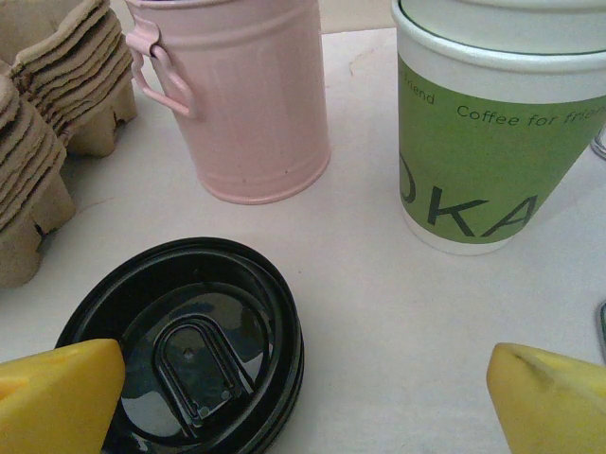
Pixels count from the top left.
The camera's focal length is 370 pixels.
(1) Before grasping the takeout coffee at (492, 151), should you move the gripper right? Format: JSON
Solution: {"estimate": true}
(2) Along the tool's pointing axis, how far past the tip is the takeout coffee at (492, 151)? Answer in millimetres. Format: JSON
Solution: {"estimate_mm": 59}
